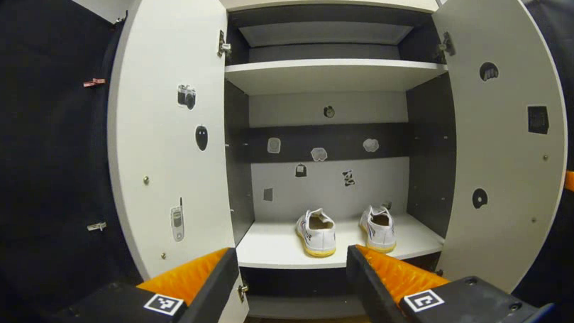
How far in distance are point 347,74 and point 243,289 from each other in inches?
23.42

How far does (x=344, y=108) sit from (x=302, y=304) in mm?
632

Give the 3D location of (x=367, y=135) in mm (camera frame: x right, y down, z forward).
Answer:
(240, -86, 644)

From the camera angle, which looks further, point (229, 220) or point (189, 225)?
point (229, 220)

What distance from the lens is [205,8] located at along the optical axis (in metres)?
0.282

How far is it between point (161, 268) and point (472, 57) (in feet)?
1.910

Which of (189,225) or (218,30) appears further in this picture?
(218,30)

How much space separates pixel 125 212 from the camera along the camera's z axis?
16.1cm

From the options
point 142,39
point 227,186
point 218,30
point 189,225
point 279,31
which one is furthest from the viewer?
point 279,31

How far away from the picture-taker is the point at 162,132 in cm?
22.3

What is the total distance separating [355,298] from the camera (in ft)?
1.543

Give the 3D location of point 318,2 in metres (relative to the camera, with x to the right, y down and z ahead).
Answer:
(0.065, -0.373, 0.360)

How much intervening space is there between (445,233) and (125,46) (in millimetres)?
646

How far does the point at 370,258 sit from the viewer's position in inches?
4.73

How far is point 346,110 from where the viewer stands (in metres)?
0.641

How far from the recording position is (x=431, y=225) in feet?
1.543

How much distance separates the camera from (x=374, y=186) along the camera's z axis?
26.03 inches

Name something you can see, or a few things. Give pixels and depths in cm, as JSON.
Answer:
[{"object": "bottom shelf", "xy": [275, 246], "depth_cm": 49.1}]
